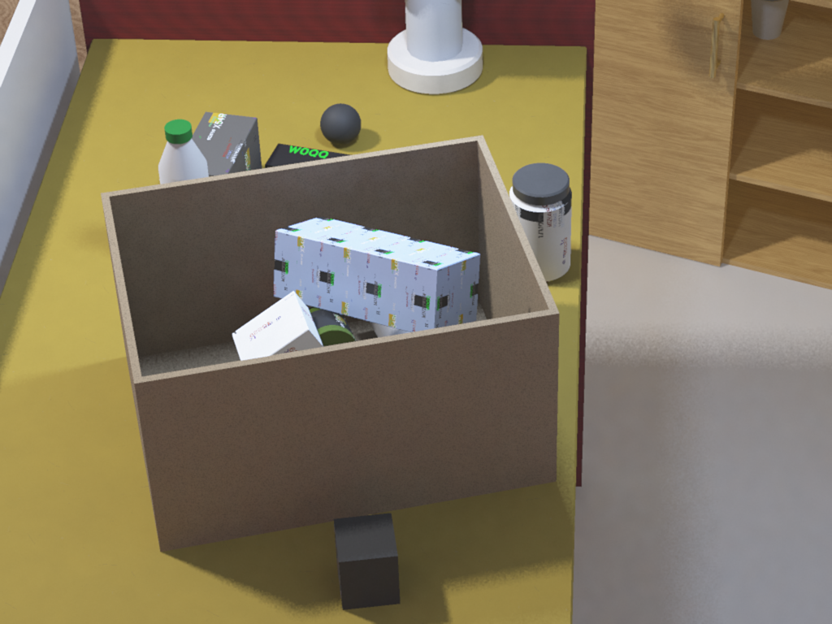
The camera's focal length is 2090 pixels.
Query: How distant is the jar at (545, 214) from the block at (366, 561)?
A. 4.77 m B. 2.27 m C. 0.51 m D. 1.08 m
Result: C
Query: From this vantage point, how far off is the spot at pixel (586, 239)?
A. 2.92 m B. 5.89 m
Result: A
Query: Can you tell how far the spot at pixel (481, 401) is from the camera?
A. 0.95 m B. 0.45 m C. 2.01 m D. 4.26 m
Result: C
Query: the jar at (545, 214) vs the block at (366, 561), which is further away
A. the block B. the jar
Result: B
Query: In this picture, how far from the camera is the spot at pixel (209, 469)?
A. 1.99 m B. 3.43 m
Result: A
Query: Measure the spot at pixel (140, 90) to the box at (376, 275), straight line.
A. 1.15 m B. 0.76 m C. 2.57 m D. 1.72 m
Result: B
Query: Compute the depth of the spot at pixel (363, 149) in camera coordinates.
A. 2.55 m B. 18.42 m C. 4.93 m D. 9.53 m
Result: A
